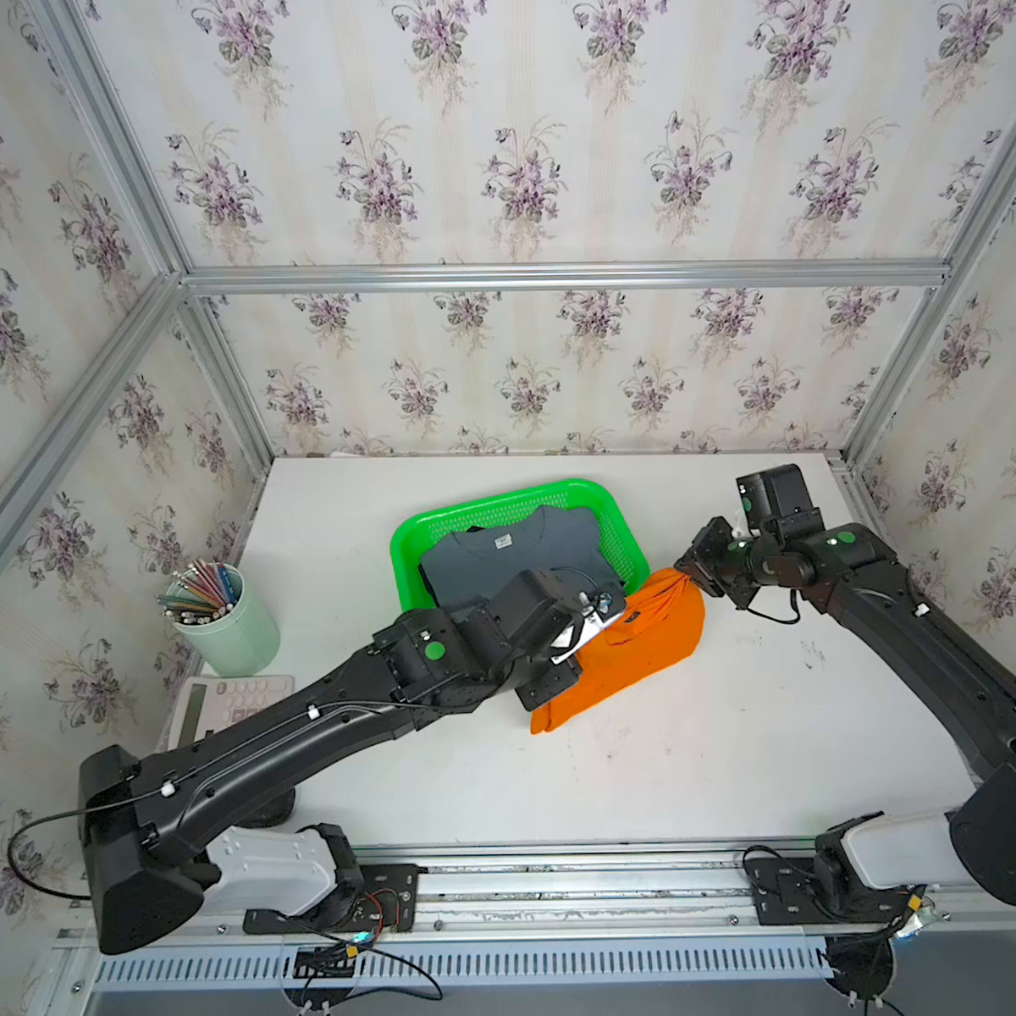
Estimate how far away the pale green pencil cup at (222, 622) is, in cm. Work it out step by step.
Opposite edges: (189, 641), (254, 604)
True size ≈ 9.9 cm
Size in the image = √((254 − 189)² + (641 − 604)²) = 75 px
Focal length ≈ 620 px
Distance = focal length × true size / size in the image = 620 × 9.9 / 75 = 81.8 cm
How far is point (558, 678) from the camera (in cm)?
62.3
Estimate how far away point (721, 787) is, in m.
0.86
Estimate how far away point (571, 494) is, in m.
1.06
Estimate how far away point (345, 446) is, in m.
1.25
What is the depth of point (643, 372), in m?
1.14
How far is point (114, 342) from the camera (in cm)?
82.3
